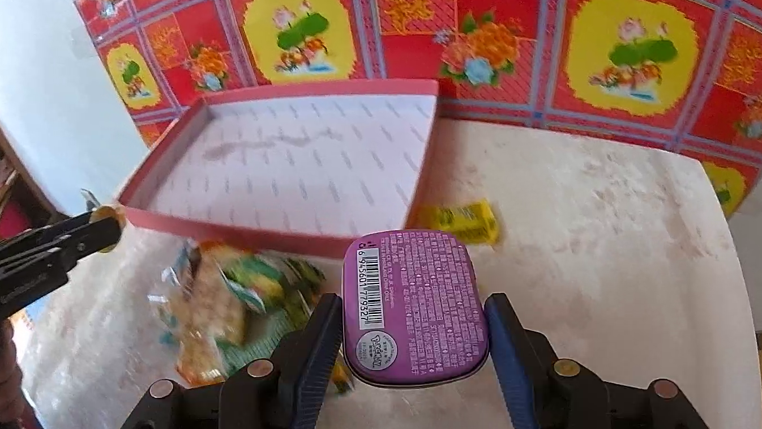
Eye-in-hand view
the yellow packet camera distance:
21 cm
the purple tin camera distance:
11 cm
the purple tin_width:
5 cm
